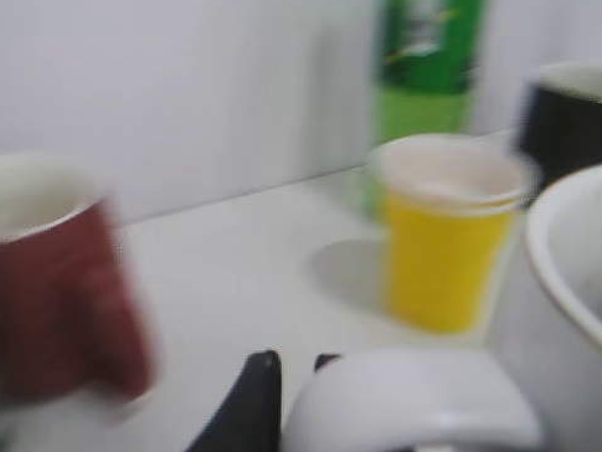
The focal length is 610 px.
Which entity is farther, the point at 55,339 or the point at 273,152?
the point at 273,152

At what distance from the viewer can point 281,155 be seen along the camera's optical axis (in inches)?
17.31

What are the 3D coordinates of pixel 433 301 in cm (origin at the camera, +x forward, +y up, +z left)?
(30.3, -3.7, -6.5)

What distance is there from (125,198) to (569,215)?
1.057 feet

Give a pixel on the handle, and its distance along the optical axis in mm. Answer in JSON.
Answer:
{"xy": [406, 411], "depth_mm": 74}

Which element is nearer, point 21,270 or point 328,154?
point 21,270

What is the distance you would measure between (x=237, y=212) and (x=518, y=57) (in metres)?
0.303

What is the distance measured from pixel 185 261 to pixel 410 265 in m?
0.135

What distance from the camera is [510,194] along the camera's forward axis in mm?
272

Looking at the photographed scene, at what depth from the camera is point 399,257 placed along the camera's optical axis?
0.303m

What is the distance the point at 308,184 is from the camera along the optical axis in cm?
45.3

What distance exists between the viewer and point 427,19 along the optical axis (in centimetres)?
33.8

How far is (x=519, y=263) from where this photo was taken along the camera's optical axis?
0.087 meters

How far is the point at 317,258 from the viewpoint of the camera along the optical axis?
14.39 inches

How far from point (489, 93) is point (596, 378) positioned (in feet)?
1.676

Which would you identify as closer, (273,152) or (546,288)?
(546,288)

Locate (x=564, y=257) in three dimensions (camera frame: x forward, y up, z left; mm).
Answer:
(104, -5, -44)

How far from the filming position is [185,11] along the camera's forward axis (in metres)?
0.359
